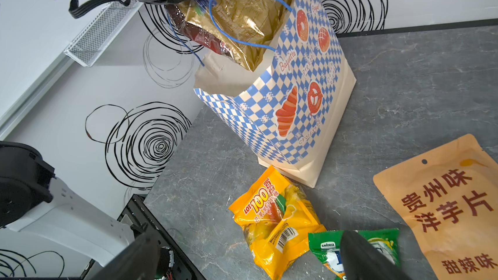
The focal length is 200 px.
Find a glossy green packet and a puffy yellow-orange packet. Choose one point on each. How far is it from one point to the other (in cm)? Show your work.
Glossy green packet: pixel (323, 241), depth ≈ 31.3 cm
Puffy yellow-orange packet: pixel (276, 218), depth ≈ 36.5 cm
Gap in the image plane ≈ 6.8 cm
Depth gap = 36.5 - 31.3 = 5.2 cm
Distance = sqrt(gap in the image plane^2 + depth gap^2) = sqrt(6.8^2 + 5.2^2) = 8.6 cm
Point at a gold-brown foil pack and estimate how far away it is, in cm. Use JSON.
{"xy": [247, 12], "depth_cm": 29.9}
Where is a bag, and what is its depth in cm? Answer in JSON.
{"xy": [280, 105], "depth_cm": 28.2}
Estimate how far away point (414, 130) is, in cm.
37.7
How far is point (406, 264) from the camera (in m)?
0.29
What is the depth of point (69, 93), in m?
0.54
